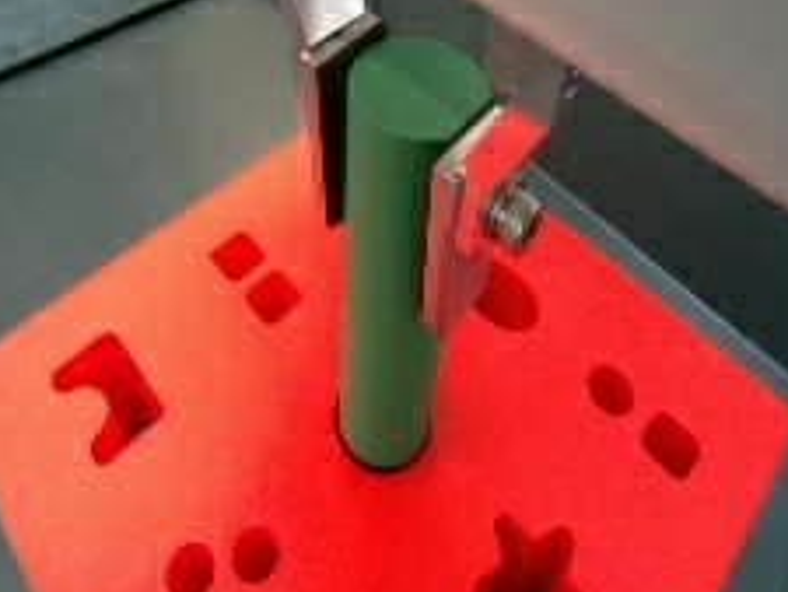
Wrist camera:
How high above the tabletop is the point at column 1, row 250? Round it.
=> Its height is 0 centimeters.
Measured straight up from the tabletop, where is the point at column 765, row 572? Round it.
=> It's 0 centimeters up.
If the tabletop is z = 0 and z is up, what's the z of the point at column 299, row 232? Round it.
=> Its height is 5 centimeters.
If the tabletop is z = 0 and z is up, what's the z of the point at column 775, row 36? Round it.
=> It's 19 centimeters up.
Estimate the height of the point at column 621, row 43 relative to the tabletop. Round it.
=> It's 18 centimeters up.
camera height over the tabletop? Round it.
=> The camera is at 22 centimeters.
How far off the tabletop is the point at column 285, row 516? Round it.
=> Its height is 5 centimeters.
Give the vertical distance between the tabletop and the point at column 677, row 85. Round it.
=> Its height is 18 centimeters.
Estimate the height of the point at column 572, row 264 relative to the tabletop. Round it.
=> It's 5 centimeters up.
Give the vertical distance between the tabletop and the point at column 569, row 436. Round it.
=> Its height is 5 centimeters.
